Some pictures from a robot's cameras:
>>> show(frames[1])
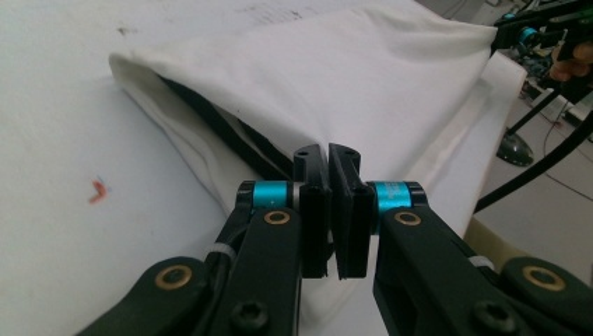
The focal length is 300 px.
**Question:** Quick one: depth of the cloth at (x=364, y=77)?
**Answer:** 259 mm.

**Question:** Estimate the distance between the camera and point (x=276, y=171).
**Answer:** 164 mm.

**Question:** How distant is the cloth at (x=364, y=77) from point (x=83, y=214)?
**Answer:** 221 mm.

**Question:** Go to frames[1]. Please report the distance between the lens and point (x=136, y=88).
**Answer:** 170 mm.

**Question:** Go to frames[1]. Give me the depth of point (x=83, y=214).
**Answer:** 126 mm.

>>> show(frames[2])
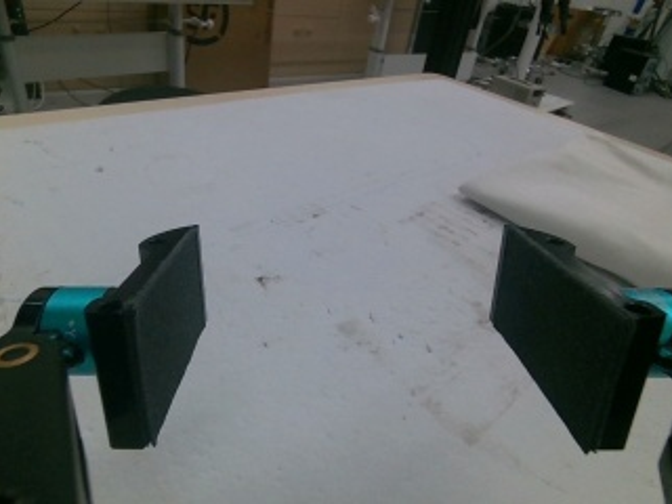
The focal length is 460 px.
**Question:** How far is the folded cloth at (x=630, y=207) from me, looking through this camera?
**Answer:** 355 mm.

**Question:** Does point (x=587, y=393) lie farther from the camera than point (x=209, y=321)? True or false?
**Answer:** False.

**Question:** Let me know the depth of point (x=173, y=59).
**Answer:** 1735 mm.

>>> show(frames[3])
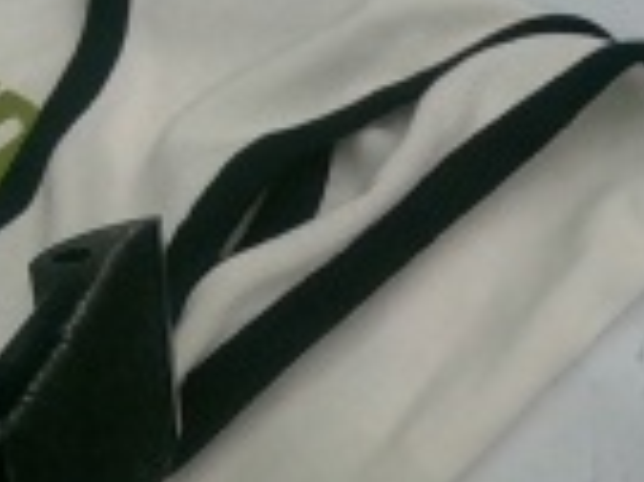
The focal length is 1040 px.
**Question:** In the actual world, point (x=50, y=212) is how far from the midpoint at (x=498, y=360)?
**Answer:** 83 mm.

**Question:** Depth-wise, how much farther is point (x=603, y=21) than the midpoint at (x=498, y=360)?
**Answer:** 67 mm.

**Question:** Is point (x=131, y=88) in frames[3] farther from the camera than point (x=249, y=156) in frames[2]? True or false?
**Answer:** False.

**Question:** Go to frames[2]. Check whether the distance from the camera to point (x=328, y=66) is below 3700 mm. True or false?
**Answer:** True.

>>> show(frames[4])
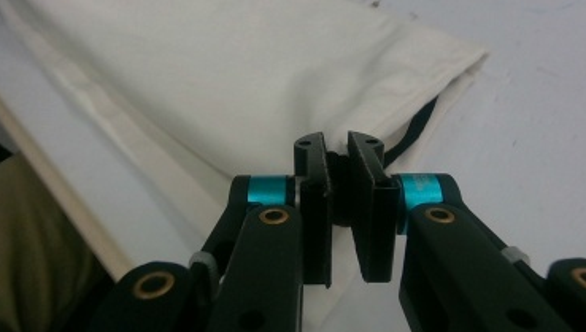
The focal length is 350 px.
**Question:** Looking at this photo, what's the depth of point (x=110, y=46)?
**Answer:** 243 mm.

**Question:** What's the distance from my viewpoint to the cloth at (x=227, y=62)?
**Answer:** 218 mm.

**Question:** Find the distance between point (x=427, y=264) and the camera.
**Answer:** 62 mm.

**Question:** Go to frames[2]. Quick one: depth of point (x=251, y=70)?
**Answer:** 2310 mm.

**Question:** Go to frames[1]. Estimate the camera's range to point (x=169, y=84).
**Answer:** 174 mm.

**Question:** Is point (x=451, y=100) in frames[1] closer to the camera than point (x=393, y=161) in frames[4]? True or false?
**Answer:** False.

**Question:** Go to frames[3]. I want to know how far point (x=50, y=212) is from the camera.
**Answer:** 187 mm.

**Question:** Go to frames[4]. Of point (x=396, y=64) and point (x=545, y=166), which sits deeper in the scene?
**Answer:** Point (x=396, y=64).

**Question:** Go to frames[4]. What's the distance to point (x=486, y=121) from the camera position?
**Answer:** 187 mm.

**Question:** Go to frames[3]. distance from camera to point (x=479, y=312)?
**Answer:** 164 mm.

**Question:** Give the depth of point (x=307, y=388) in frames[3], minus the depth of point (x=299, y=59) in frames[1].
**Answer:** -87 mm.

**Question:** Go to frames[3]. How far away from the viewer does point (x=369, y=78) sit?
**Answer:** 207 mm.

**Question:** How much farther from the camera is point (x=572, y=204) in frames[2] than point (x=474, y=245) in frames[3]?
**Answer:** 165 mm.

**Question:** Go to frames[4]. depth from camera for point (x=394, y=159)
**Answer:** 173 mm.

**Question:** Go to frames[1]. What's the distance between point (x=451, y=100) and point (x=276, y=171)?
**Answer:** 203 mm.

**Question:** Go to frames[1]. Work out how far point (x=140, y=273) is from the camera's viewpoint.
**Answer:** 120 mm.

